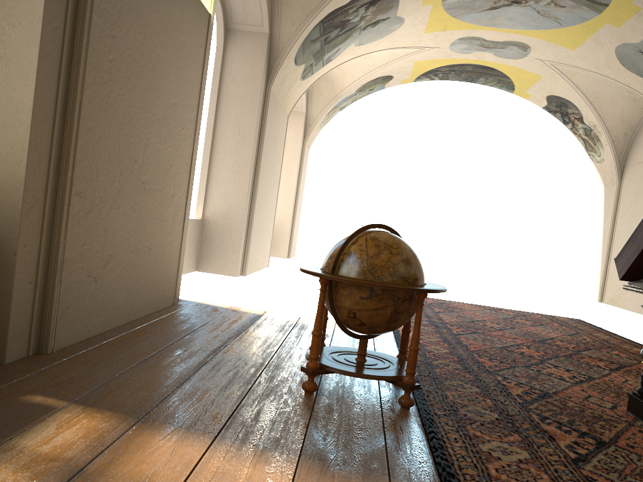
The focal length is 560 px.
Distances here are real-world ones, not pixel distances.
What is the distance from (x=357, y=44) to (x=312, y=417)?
13.1 meters

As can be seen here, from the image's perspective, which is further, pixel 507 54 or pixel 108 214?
pixel 507 54

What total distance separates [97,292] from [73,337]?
53cm

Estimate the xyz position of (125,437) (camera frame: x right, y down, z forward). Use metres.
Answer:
(-1.13, 1.06, 3.20)

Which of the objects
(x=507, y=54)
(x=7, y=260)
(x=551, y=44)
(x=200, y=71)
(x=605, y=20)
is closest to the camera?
(x=7, y=260)

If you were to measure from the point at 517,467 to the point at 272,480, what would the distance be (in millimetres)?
1591

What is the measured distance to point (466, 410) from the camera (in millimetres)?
4549

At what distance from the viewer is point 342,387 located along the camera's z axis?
4798 millimetres

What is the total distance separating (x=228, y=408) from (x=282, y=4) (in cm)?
989

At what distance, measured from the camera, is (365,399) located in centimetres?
454

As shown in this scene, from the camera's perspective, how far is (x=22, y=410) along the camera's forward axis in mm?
3375

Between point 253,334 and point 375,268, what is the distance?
8.21 ft

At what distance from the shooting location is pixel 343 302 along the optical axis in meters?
4.50

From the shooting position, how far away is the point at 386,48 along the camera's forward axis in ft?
54.1

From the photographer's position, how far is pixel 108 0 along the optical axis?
4796mm

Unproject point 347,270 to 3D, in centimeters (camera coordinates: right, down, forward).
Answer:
(21, 15, 447)

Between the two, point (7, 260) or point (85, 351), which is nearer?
point (7, 260)

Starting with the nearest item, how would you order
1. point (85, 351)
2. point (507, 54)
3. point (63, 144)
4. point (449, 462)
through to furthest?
1. point (449, 462)
2. point (63, 144)
3. point (85, 351)
4. point (507, 54)

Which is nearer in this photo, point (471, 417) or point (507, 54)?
point (471, 417)

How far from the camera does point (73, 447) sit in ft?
9.77

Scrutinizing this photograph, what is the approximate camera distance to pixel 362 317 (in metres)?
4.49

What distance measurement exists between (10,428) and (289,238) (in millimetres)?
17095

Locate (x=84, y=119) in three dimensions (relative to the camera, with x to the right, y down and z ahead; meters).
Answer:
(-1.99, -1.11, 4.67)
